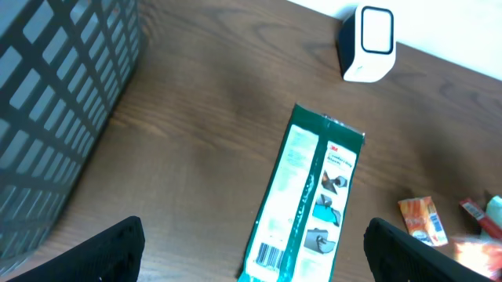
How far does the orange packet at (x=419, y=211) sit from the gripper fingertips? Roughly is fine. 424 mm.
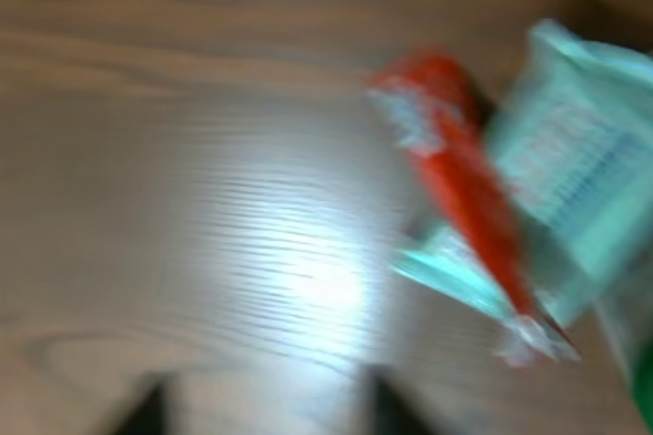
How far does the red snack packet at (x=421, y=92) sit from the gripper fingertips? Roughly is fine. 174 mm.
